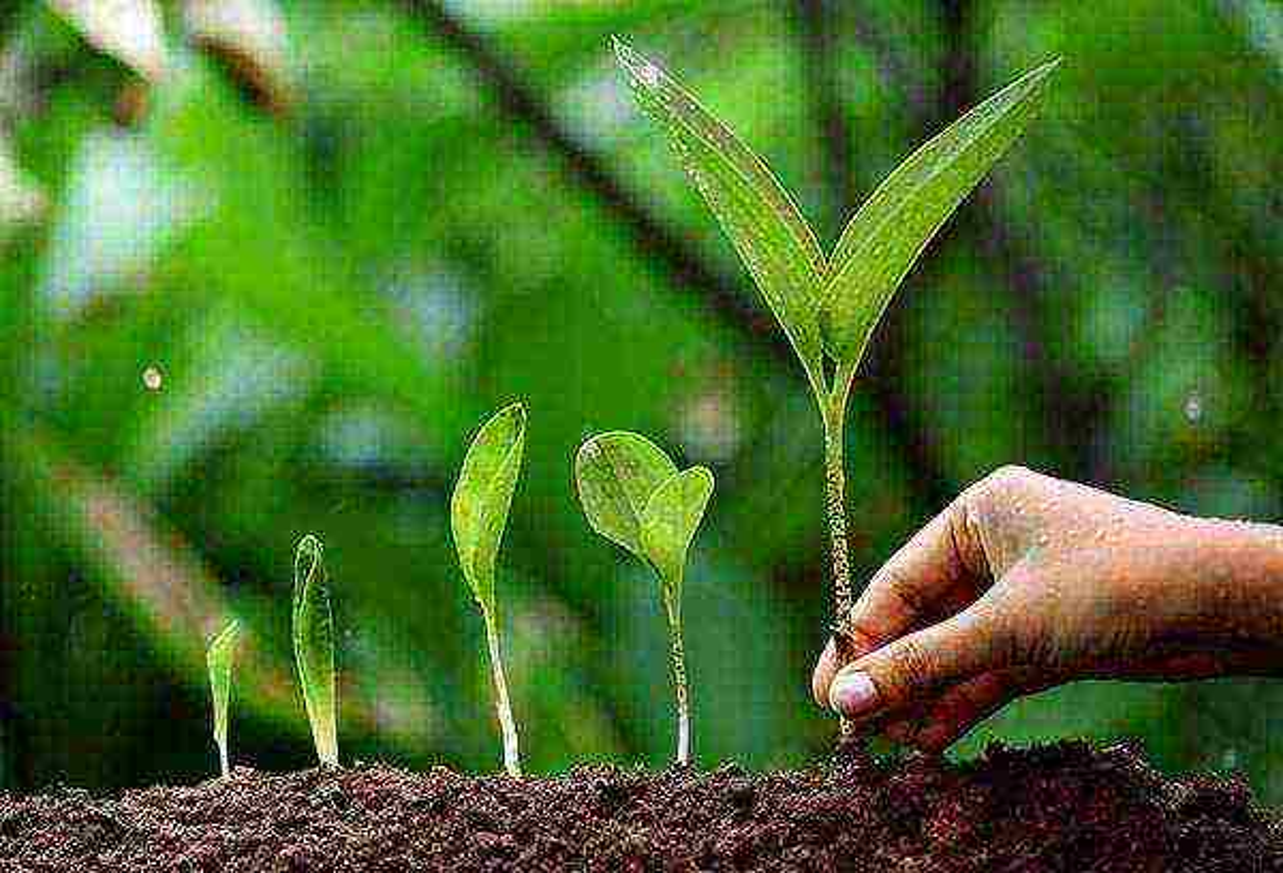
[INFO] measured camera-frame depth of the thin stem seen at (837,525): 72 cm
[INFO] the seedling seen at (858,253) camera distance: 70 cm
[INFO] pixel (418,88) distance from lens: 98 cm
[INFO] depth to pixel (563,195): 98 cm
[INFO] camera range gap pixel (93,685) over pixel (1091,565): 32 cm
